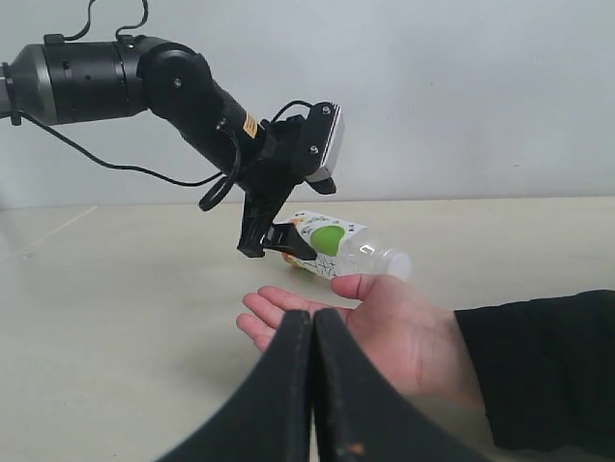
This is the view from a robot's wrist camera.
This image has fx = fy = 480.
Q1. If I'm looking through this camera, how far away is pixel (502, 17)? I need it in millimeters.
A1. 546 mm.

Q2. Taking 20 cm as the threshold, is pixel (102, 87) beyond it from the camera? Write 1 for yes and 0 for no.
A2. 1

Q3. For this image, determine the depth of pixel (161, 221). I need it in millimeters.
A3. 855 mm or so.

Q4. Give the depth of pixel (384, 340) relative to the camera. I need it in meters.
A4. The camera is 0.300 m from pixel (384, 340).

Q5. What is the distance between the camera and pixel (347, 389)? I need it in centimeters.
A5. 8.1 cm from the camera.

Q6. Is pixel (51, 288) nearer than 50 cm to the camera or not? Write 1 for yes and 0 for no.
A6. 0

